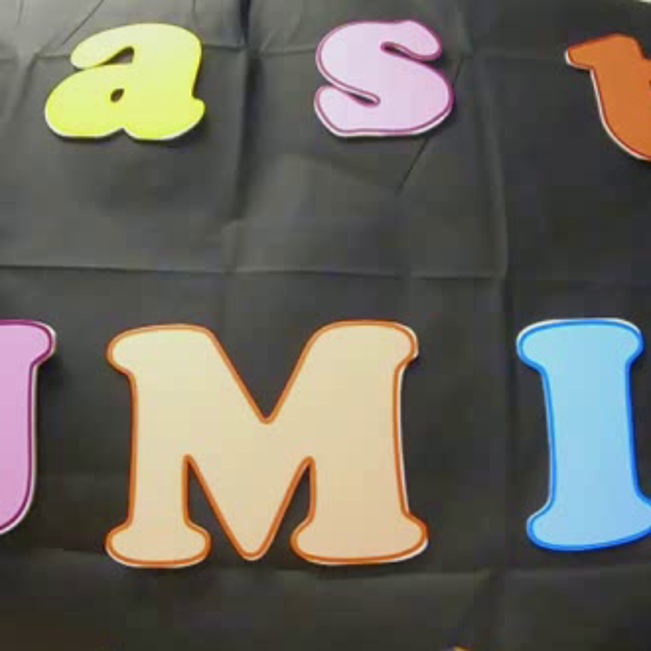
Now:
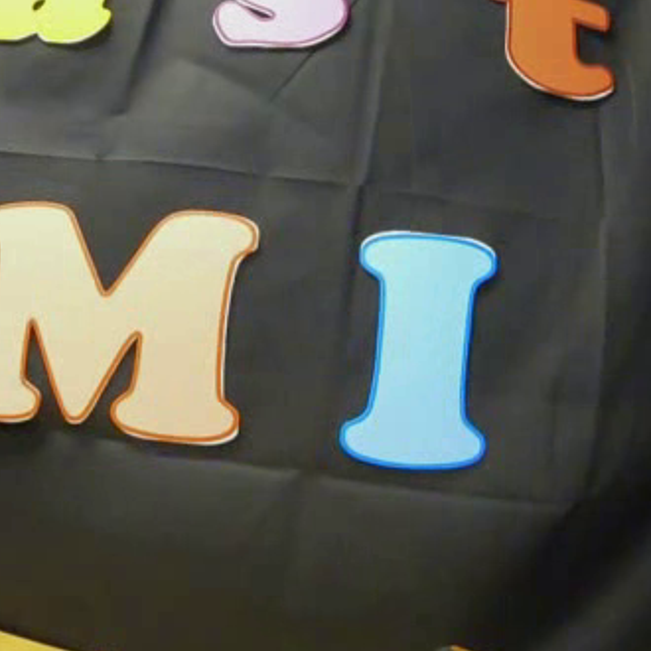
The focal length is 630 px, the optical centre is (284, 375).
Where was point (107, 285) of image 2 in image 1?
[266, 410]
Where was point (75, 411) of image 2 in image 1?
[252, 547]
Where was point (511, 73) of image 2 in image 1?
[612, 144]
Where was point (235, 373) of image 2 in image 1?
[416, 486]
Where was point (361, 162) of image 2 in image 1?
[501, 253]
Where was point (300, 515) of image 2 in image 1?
[497, 614]
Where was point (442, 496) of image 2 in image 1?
[626, 568]
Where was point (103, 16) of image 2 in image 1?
[196, 107]
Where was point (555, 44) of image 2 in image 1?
[641, 109]
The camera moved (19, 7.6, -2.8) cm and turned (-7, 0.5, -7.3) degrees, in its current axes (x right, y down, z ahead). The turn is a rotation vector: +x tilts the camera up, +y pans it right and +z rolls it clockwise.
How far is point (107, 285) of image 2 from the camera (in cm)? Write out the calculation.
Match in image 1: (266, 410)
Lens distortion: too large to triangulate
Estimated depth ≈ 74.1 cm
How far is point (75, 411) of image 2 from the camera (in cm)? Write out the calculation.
Match in image 1: (252, 547)
Lens distortion: too large to triangulate
Estimated depth ≈ 73.4 cm
